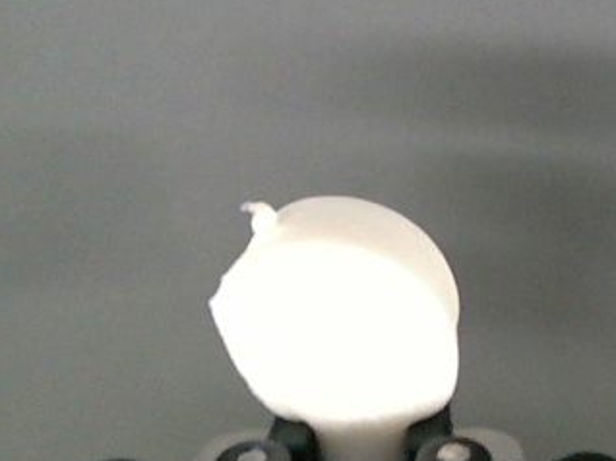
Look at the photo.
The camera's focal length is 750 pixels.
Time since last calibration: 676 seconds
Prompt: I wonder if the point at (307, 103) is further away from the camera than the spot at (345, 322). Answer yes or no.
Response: Yes

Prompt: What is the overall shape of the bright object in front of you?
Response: Rounded, roughly ball-like

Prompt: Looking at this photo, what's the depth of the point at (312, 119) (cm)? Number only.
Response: 30.2

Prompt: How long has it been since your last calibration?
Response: It has been 676 seconds since my last calibration.

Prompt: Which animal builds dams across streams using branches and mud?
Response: Beavers build dams across streams using branches and mud.

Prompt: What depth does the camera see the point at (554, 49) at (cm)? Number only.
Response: 27.8

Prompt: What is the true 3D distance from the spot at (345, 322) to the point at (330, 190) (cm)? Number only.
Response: 19.0

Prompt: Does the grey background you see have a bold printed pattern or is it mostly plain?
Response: Mostly plain

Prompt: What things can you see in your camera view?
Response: I can see a rounded white object, dark gripper parts at the bottom edge, and a grey background.

